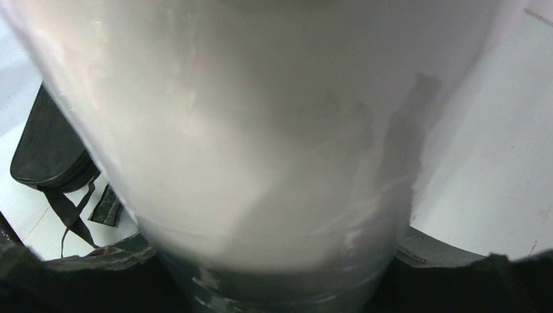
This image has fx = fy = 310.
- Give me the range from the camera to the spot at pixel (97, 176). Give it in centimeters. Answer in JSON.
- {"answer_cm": 35.8}
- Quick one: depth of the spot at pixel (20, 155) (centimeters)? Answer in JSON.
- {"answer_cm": 36.6}
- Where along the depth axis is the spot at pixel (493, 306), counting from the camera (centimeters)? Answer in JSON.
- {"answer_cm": 3.0}
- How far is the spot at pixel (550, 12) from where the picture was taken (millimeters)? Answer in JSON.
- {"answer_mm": 444}
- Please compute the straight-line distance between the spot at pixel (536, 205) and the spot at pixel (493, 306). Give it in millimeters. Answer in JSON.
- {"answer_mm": 421}
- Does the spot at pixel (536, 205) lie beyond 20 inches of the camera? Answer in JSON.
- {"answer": false}
